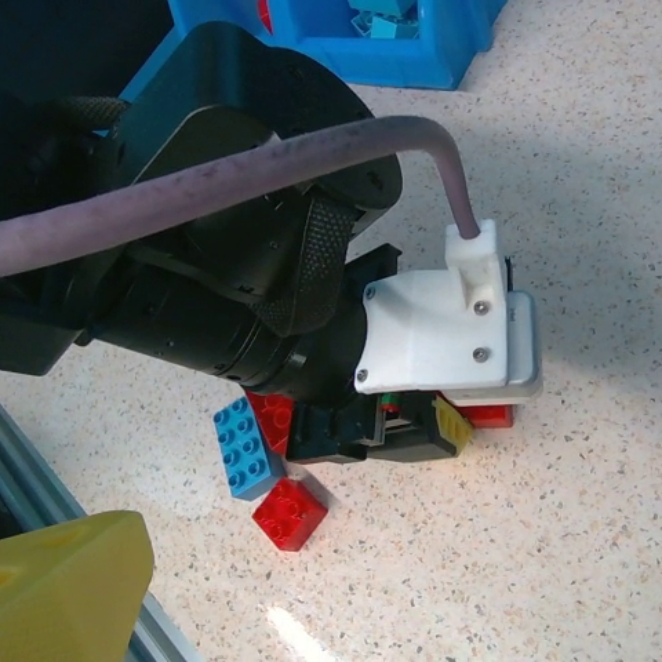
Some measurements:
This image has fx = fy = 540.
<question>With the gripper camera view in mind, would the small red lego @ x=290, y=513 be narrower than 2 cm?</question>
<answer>no</answer>
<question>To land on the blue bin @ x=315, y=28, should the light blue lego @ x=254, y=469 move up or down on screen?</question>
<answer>up</answer>
